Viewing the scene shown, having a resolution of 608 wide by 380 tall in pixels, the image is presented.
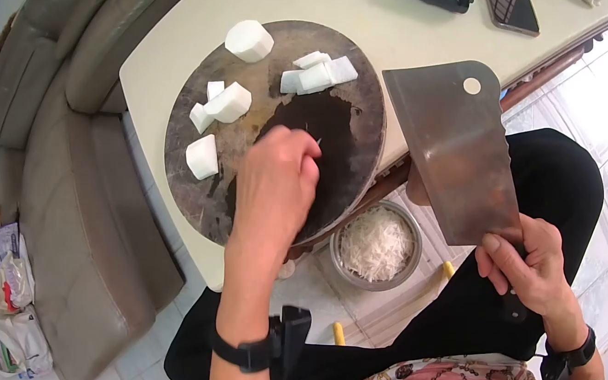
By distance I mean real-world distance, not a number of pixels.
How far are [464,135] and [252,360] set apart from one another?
0.262 metres

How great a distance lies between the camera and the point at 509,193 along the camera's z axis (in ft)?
0.575

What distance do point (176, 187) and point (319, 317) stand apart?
2.045ft

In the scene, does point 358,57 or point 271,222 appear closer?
point 271,222

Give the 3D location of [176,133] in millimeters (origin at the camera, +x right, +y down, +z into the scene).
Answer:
(-190, -90, 388)

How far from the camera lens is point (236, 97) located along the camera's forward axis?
32.4 cm

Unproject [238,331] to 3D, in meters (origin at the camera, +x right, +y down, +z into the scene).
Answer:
(-0.061, 0.121, 0.222)

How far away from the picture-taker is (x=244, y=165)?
24.1 centimetres

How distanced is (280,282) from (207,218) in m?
0.557

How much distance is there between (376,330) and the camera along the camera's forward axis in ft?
2.473

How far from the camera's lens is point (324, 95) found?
31.3 cm

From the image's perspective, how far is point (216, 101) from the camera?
32.9 cm

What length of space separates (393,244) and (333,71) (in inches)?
20.38

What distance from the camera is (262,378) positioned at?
0.236 metres

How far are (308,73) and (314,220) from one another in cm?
16.9

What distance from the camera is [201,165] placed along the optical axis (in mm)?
340

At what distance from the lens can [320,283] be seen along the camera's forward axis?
806 mm

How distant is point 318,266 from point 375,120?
60.1 centimetres

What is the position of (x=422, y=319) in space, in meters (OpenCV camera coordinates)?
(0.184, 0.199, 0.379)
